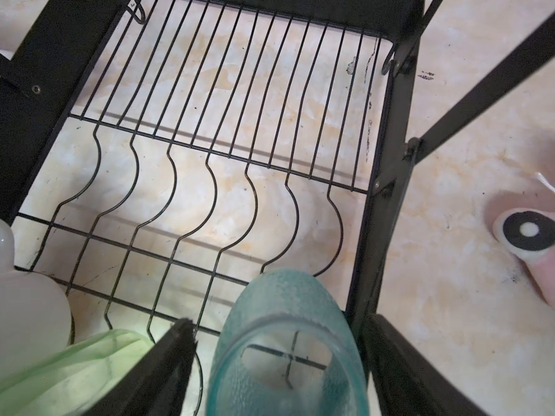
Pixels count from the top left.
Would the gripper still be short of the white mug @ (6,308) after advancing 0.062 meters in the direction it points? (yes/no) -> no
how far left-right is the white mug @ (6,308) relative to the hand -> left 6.1 inches
